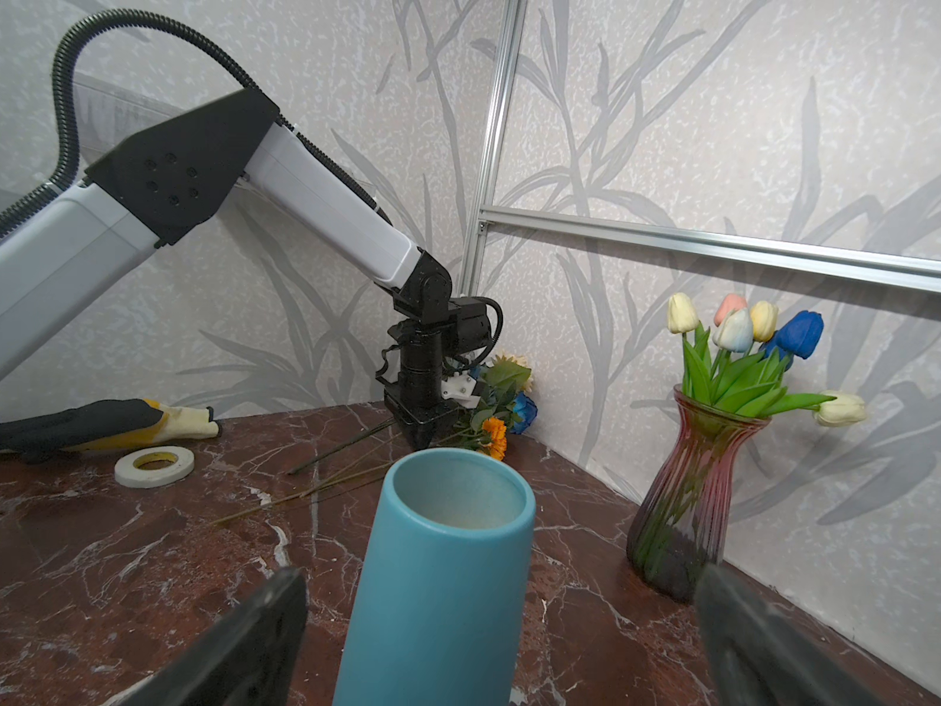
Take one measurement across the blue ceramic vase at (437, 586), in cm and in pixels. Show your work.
Actual span ≈ 7.1 cm
Edges: (361, 572), (523, 602)
Span in the image = sqrt((523 - 361)^2 + (602 - 572)^2) = 165 px
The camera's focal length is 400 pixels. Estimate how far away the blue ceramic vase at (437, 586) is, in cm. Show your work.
Distance = focal length * actual span / span in the image = 400 * 7.1 / 165 = 17.2 cm
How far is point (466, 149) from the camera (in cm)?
86.6
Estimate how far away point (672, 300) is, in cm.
46.0
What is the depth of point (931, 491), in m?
0.440
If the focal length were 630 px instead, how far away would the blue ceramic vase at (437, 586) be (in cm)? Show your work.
Distance = focal length * actual span / span in the image = 630 * 7.1 / 165 = 27.1 cm
